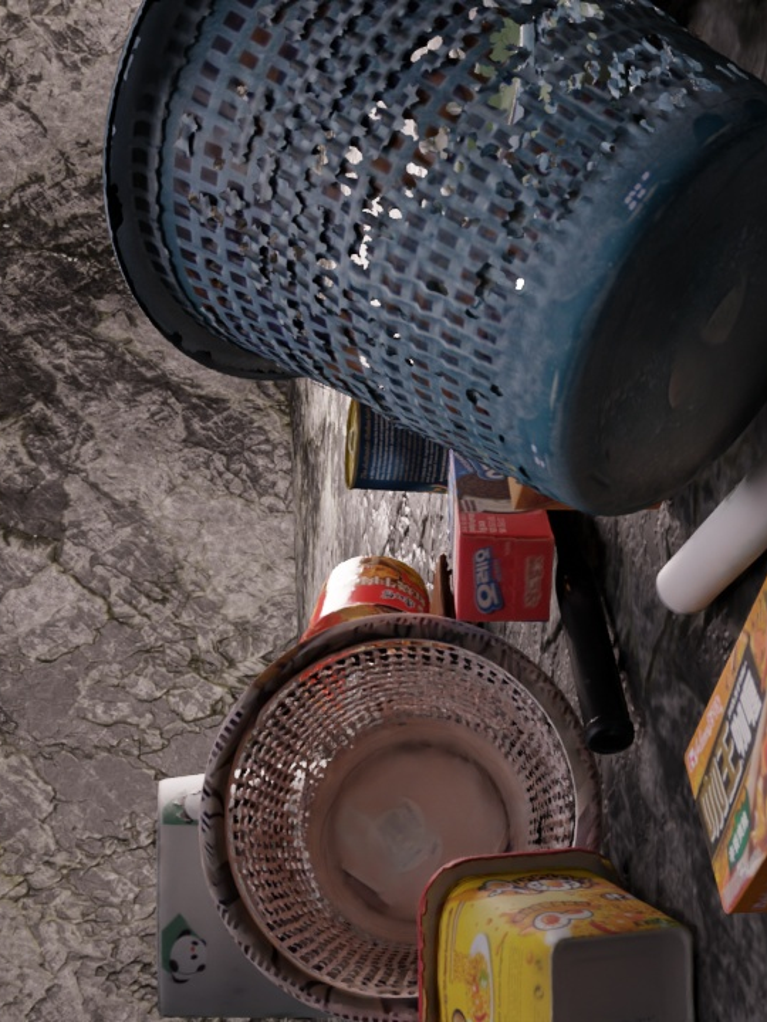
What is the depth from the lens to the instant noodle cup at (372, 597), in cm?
123.8
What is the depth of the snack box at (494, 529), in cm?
82.0
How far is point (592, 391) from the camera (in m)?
0.591
